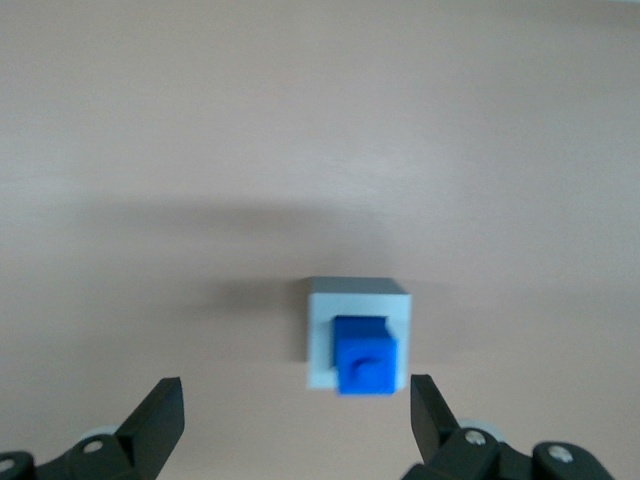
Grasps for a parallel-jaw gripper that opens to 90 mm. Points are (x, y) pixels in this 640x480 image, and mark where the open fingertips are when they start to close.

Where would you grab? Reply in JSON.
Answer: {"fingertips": [[307, 386], [412, 386]]}

